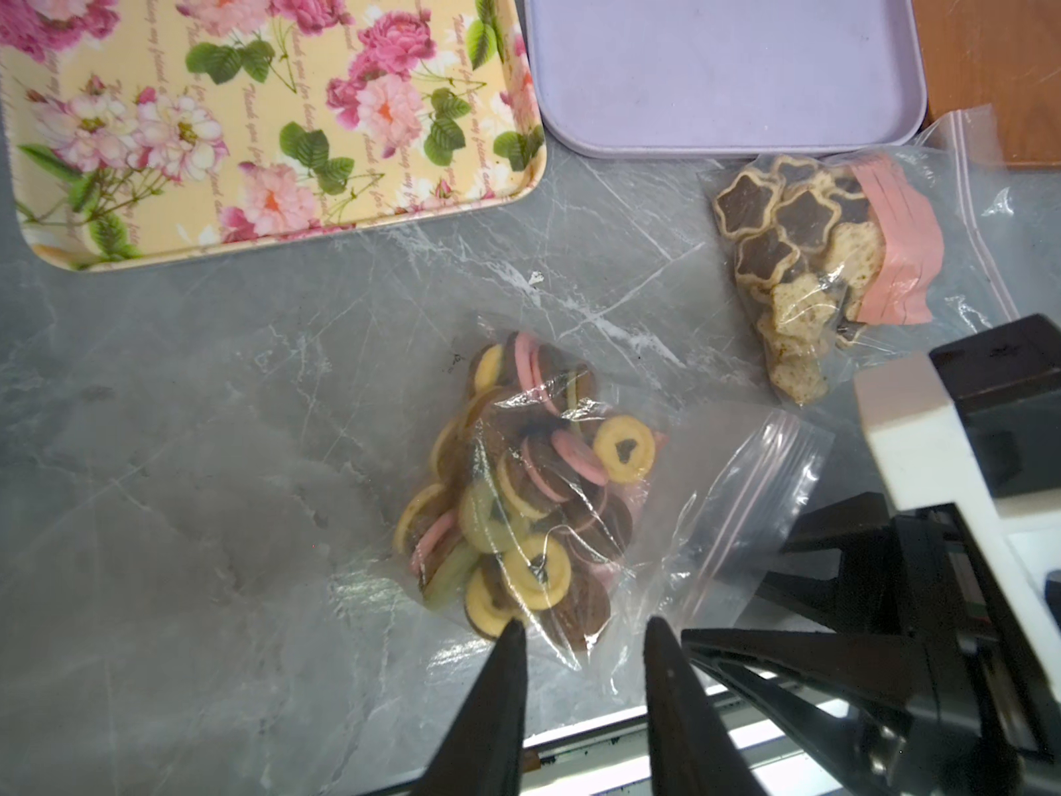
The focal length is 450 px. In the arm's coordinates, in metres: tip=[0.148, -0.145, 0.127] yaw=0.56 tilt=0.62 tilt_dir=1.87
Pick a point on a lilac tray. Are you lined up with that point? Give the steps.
Lilac tray: pixel (662, 78)
Going straight down, the gripper lands at: (552, 557)
Offset right in the image ~ 0.060 m
Offset up in the image ~ 0.223 m
Image right, in the arm's axes = (cos(yaw), sin(yaw)) = (cos(0.56), sin(0.56)) = (0.847, 0.531)
Image up, in the arm's axes = (-sin(yaw), cos(yaw)) = (-0.531, 0.847)
Move = offset right * image right + offset up * image up = 0.060 * (0.847, 0.531) + 0.223 * (-0.531, 0.847) = (-0.068, 0.221) m
Target = tip + move = (0.148, -0.145) + (-0.068, 0.221) = (0.080, 0.076) m
Distance to move = sqrt((-0.068)**2 + 0.221**2) = 0.231 m
Lined up (within 0.02 m)? 0.231 >= 0.02, so no
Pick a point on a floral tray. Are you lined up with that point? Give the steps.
Floral tray: pixel (211, 125)
Going straight down, the gripper lands at: (552, 557)
Offset right in the image ~ -0.150 m
Offset up in the image ~ 0.173 m
Image right, in the arm's axes = (cos(yaw), sin(yaw)) = (cos(0.56), sin(0.56)) = (0.847, 0.531)
Image up, in the arm's axes = (-sin(yaw), cos(yaw)) = (-0.531, 0.847)
Move = offset right * image right + offset up * image up = -0.150 * (0.847, 0.531) + 0.173 * (-0.531, 0.847) = (-0.219, 0.067) m
Target = tip + move = (0.148, -0.145) + (-0.219, 0.067) = (-0.071, -0.078) m
Distance to move = sqrt((-0.219)**2 + 0.067**2) = 0.229 m
Lined up (within 0.02 m)? 0.229 >= 0.02, so no
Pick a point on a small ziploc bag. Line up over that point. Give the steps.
Small ziploc bag: pixel (530, 537)
Going straight down, the gripper lands at: (552, 557)
Offset right in the image ~ -0.010 m
Offset up in the image ~ 0.007 m
Image right, in the arm's axes = (cos(yaw), sin(yaw)) = (cos(0.56), sin(0.56)) = (0.847, 0.531)
Image up, in the arm's axes = (-sin(yaw), cos(yaw)) = (-0.531, 0.847)
Move = offset right * image right + offset up * image up = -0.010 * (0.847, 0.531) + 0.007 * (-0.531, 0.847) = (-0.012, 0.001) m
Target = tip + move = (0.148, -0.145) + (-0.012, 0.001) = (0.136, -0.144) m
Distance to move = sqrt((-0.012)**2 + 0.001**2) = 0.012 m
Lined up before moving (within 0.02 m)? 0.012 < 0.02, so yes
